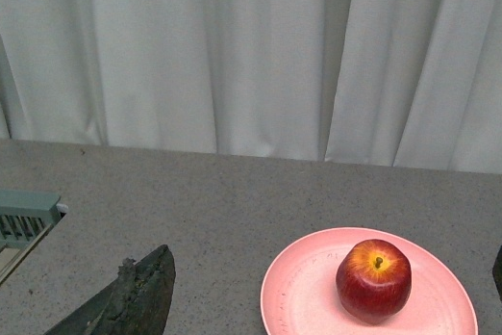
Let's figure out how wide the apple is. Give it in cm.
About 7.3 cm.
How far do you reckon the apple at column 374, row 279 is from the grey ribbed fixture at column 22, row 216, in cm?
About 52.7 cm.
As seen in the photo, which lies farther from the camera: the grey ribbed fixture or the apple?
The grey ribbed fixture.
